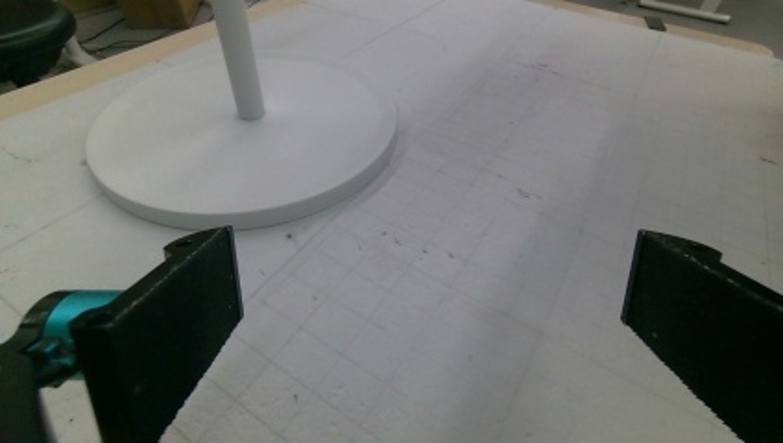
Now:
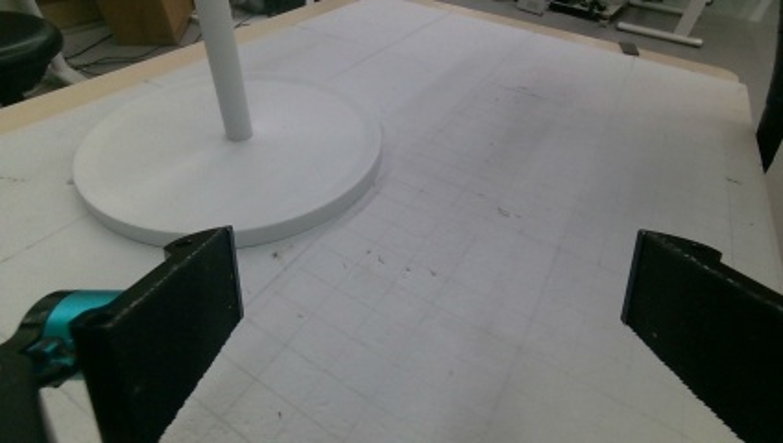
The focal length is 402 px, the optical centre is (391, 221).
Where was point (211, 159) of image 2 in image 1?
[223, 139]
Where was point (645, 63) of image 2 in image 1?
[672, 38]
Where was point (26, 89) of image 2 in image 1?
[42, 73]
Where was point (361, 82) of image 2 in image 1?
[375, 60]
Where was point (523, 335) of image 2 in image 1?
[544, 319]
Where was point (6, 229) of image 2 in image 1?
[22, 210]
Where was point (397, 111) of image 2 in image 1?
[413, 90]
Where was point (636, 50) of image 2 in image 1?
[662, 25]
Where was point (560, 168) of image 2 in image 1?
[582, 148]
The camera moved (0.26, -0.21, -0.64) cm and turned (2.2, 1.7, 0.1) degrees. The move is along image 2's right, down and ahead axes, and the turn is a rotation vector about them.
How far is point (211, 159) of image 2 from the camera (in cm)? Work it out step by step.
Match in image 1: (223, 139)
Lens distortion: small
With the camera's turn undone = (223, 139) rotated by (-2.2, -1.7, -0.1) degrees = (210, 154)
Shift in y = 154 - 159 = -5 px, too small to triangulate
Depth by eye: about 27.4 cm
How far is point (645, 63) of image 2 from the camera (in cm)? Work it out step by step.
Match in image 1: (672, 38)
Lens distortion: small
With the camera's turn undone = (672, 38) rotated by (-2.2, -1.7, -0.1) degrees = (650, 59)
Shift in x = 650 - 645 = 5 px, too small to triangulate
Depth by eye: about 50.2 cm
